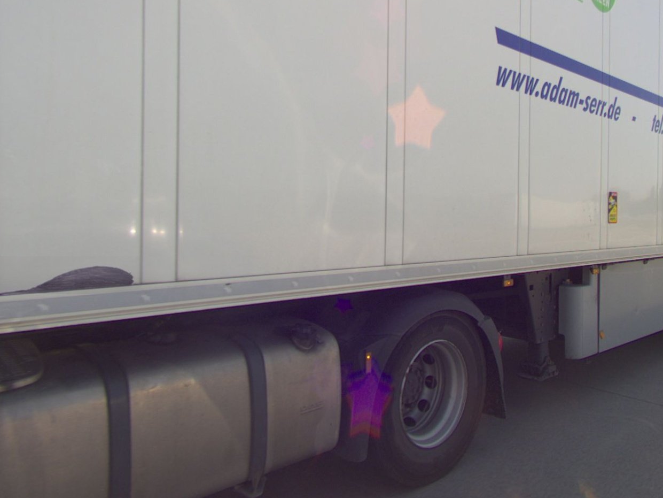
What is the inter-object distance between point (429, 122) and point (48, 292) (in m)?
1.97

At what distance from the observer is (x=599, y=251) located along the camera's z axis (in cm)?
415

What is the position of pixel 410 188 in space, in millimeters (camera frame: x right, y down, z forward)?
(418, -312, 2785)

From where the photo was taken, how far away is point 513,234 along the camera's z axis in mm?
3364

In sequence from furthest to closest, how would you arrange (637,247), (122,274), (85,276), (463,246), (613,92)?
(637,247) → (613,92) → (463,246) → (122,274) → (85,276)

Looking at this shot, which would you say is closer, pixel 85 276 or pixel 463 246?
pixel 85 276

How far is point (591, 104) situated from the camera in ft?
13.0

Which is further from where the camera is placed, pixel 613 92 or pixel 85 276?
pixel 613 92

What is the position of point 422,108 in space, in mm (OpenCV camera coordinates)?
(493, -728, 2804)

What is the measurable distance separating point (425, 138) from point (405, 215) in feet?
1.44

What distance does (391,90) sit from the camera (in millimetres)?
2639

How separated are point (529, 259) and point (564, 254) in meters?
0.59

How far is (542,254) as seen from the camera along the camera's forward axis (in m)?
3.47

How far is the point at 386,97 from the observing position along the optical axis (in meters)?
2.63

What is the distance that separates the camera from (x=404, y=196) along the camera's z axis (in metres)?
2.76

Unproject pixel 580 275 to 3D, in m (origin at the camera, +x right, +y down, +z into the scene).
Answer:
(2.27, 0.23, 4.76)

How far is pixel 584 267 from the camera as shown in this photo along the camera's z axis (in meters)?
4.55

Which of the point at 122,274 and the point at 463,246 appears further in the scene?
the point at 463,246

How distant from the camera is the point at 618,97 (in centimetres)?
427

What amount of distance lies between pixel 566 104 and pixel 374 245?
209 centimetres

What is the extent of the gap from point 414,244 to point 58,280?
170cm

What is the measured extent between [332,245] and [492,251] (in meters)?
1.25

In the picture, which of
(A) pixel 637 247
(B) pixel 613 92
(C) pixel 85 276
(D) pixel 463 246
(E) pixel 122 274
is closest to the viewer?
(C) pixel 85 276
